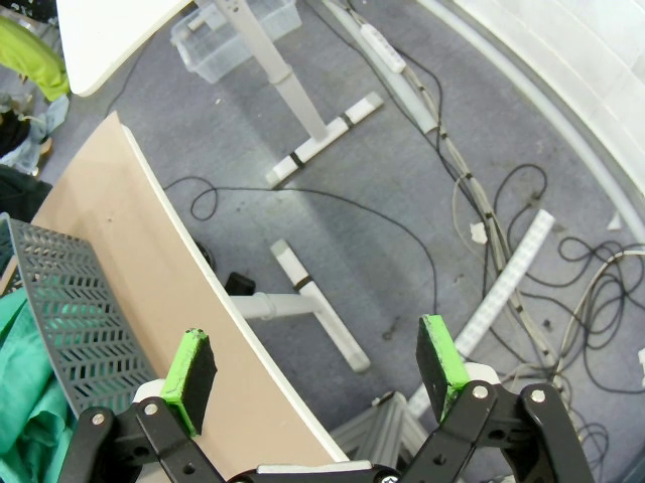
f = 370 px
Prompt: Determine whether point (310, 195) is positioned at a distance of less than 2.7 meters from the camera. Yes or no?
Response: yes

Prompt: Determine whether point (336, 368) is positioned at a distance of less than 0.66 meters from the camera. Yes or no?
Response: no

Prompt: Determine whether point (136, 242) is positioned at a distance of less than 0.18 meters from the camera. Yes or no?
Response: no

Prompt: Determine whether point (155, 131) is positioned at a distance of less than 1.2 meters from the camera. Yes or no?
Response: no

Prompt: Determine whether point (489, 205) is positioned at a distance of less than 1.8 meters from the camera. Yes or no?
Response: yes

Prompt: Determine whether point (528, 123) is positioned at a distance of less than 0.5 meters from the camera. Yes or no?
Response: no

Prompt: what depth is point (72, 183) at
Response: roughly 0.413 meters

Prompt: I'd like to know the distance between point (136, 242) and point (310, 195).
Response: roughly 0.928 meters

